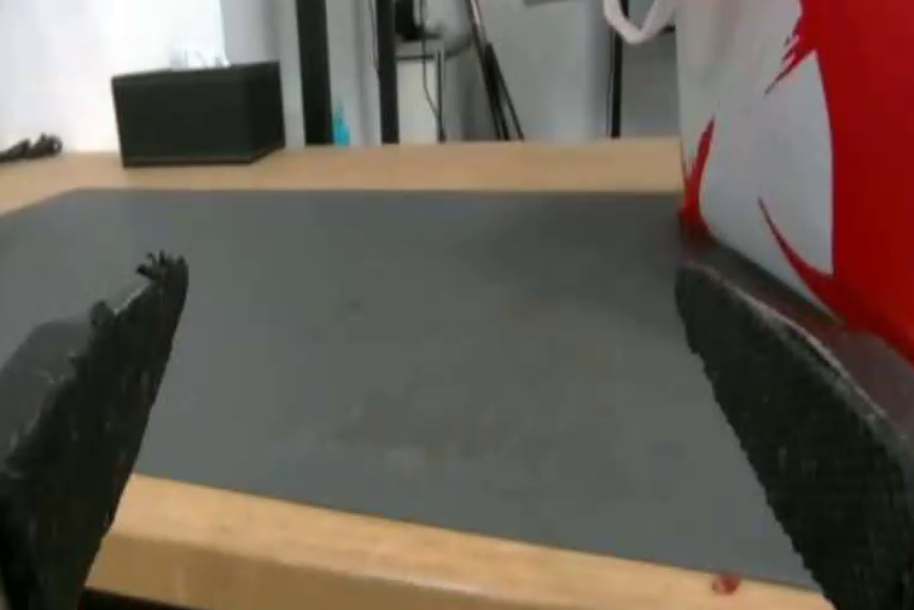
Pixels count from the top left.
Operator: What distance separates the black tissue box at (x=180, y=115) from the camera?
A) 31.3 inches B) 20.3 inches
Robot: A) 31.3 inches
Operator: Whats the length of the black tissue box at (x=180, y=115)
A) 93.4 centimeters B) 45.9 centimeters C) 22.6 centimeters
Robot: C) 22.6 centimeters
